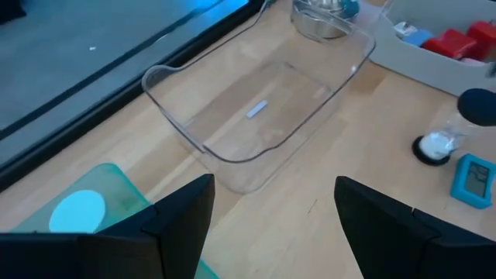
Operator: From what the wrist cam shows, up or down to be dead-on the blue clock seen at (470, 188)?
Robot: down
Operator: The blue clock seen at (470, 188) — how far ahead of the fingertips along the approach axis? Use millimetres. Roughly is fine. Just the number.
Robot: 167
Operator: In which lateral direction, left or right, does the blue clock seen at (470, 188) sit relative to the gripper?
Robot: right
